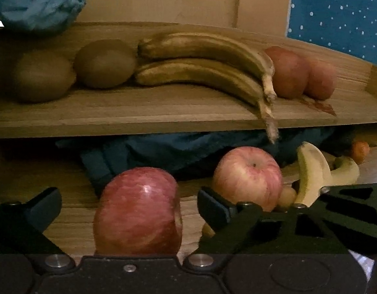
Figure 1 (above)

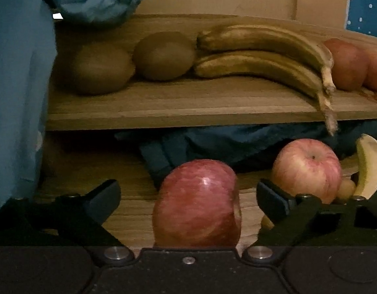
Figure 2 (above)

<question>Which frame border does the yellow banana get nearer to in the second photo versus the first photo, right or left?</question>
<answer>Right</answer>
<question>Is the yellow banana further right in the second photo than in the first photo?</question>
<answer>Yes</answer>
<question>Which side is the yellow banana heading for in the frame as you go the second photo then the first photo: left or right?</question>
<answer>Left</answer>
